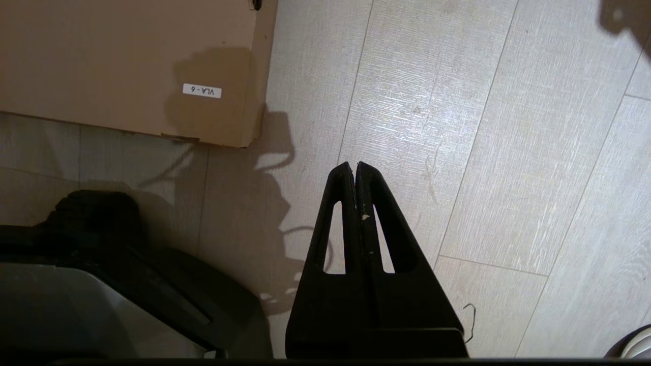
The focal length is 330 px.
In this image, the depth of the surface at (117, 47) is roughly 13 inches.
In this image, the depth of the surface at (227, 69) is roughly 14 inches.
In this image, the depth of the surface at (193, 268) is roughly 21 inches.
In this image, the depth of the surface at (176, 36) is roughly 13 inches.
